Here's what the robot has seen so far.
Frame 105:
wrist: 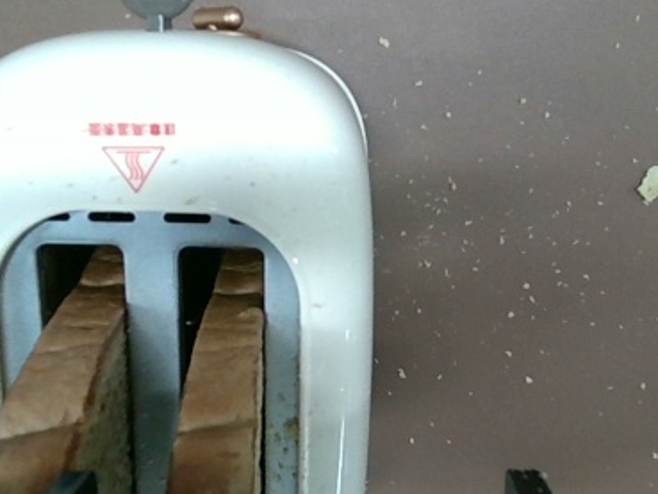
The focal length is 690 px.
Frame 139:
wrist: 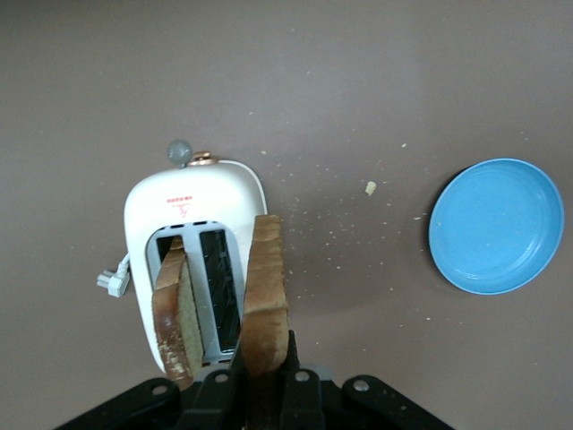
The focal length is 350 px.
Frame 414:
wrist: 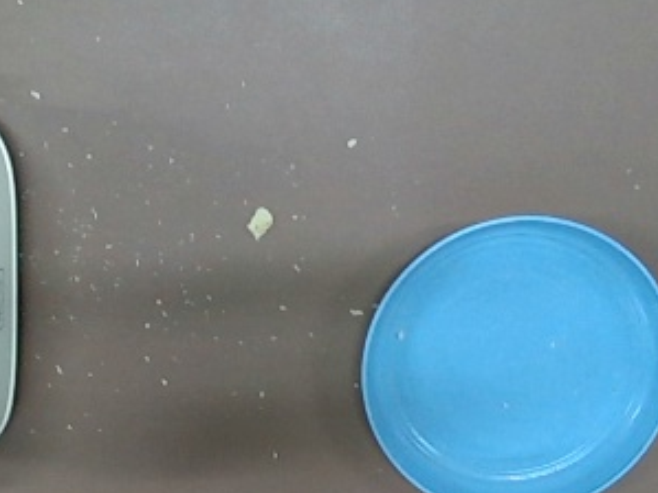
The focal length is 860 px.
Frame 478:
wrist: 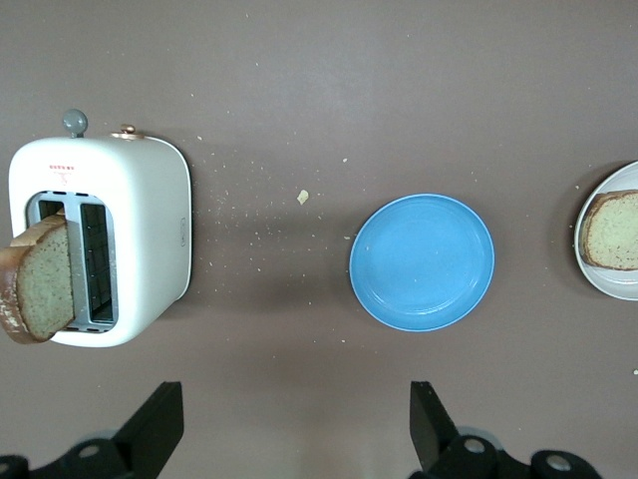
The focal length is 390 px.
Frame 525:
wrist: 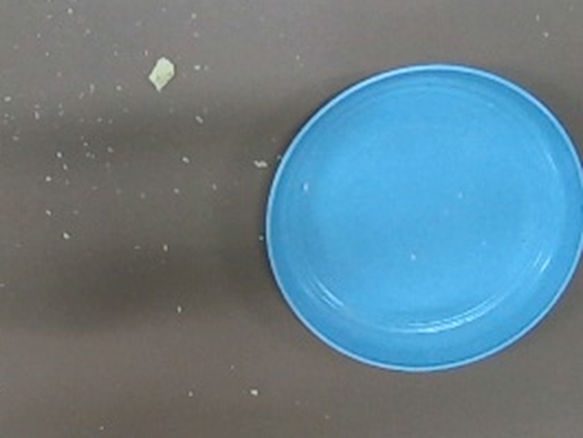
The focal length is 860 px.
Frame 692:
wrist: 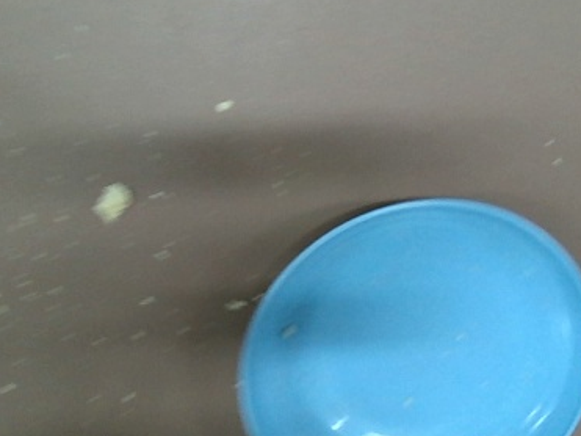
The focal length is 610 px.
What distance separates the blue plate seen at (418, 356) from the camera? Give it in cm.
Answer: Roughly 34.3 centimetres
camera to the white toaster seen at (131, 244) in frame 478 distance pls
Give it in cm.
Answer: Roughly 38.9 centimetres
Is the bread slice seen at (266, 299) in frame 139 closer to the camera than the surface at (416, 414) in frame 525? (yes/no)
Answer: Yes
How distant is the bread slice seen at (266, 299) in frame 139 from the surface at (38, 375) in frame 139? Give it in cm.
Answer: Roughly 56.1 centimetres
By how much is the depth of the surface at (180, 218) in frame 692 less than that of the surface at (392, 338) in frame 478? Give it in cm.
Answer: 26.3 centimetres
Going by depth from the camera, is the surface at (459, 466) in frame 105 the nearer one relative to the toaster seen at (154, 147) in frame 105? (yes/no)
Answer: No
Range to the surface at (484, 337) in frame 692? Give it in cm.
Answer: Roughly 34.1 centimetres
